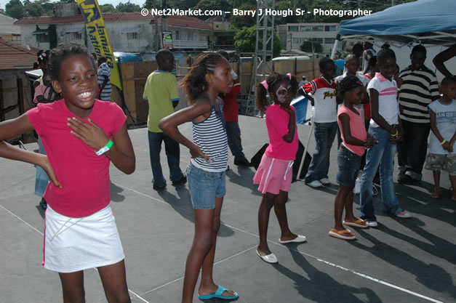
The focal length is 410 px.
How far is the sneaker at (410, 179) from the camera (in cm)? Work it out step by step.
Edges: (397, 177), (421, 179)
True span across the line of sight ≈ 35.4 cm
Span in pixels = √((421 − 397)² + (179 − 177)²) = 24 px
Distance from the camera = focal length × true span / span in pixels = 410 × 35.4 / 24 = 604.8 cm
